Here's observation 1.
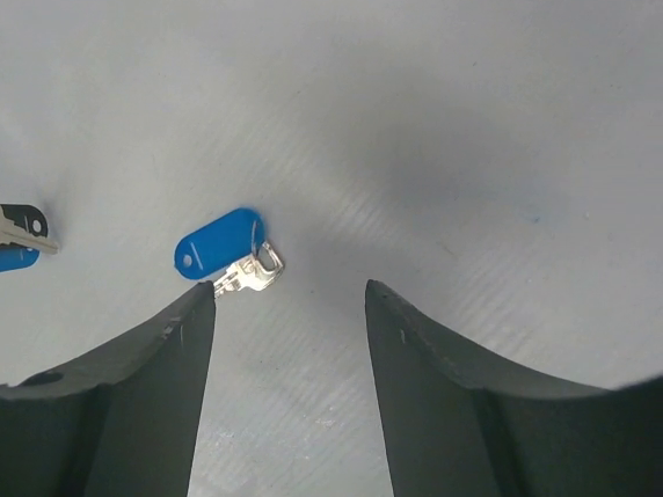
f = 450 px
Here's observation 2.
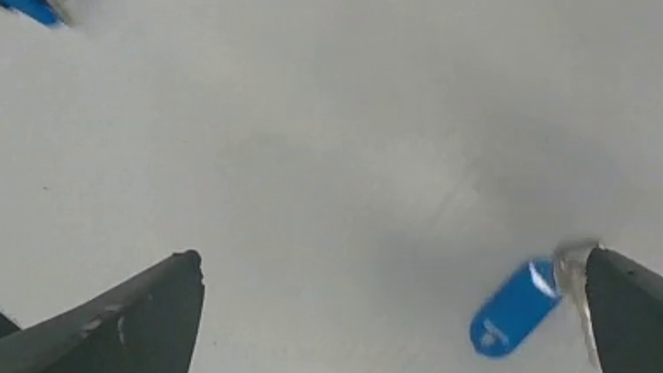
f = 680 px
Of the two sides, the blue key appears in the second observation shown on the right.
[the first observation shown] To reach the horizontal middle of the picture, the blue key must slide right.
